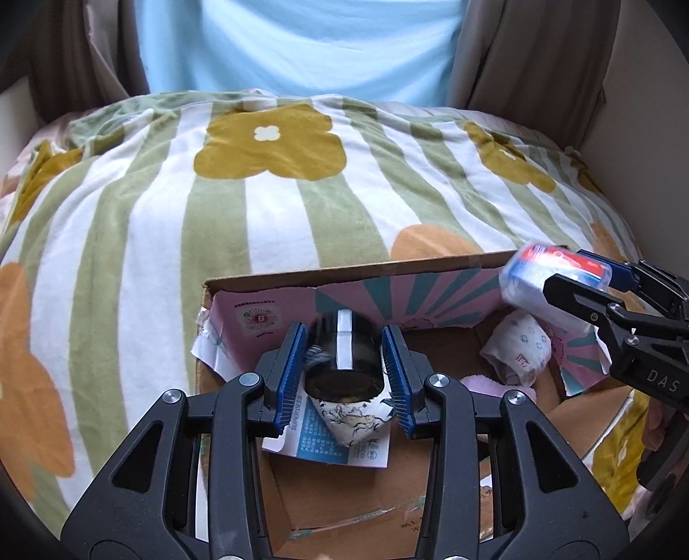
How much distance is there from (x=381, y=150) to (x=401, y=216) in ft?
0.562

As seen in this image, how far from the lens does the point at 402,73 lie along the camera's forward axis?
2.462 ft

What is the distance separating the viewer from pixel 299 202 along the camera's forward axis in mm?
302

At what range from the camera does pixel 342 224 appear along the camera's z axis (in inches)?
11.37

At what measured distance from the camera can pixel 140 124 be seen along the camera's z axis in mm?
340

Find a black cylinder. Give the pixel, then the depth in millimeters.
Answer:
(345, 349), 97 millimeters

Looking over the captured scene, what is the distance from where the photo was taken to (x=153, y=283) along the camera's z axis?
198 mm

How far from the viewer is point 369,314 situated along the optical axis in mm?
187

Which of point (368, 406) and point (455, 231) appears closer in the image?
point (368, 406)

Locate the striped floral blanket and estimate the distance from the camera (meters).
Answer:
[280,194], 0.309 meters

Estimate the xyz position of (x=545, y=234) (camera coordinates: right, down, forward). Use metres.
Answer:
(0.357, -0.051, 0.374)

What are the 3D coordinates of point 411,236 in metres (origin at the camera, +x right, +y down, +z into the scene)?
(0.075, -0.030, 0.296)

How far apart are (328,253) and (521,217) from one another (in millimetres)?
370

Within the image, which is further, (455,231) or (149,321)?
(455,231)

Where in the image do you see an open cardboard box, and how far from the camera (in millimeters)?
[345,276], 154 millimeters

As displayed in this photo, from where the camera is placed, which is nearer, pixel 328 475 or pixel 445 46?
pixel 328 475

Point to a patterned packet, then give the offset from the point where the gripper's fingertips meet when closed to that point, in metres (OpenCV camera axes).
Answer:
(358, 420), offset (0.008, 0.061, 0.010)

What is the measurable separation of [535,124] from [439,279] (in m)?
1.127

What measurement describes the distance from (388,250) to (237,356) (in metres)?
0.187

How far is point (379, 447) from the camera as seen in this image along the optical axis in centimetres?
14.7

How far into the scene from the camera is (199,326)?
0.118 metres
